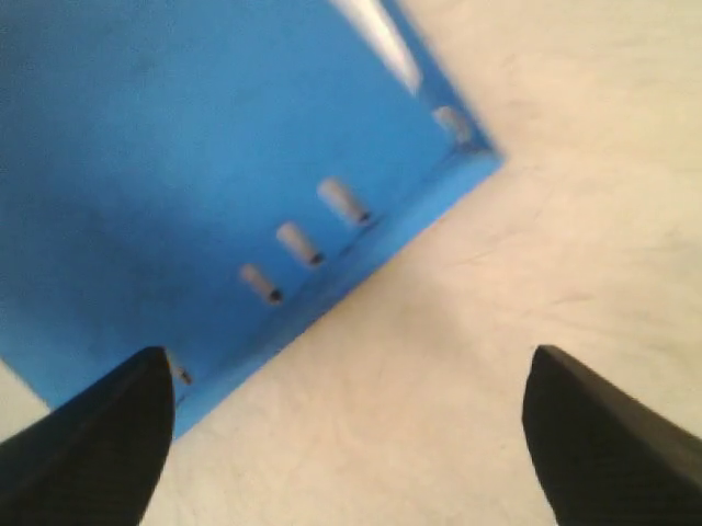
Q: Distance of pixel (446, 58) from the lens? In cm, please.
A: Roughly 16.0 cm
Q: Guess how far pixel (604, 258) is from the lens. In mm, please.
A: Roughly 130 mm
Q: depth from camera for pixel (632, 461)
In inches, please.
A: Roughly 3.1 in
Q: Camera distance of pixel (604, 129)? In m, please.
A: Roughly 0.131 m
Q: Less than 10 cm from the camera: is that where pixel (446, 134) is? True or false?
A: False
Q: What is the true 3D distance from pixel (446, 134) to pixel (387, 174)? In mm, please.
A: Roughly 23 mm
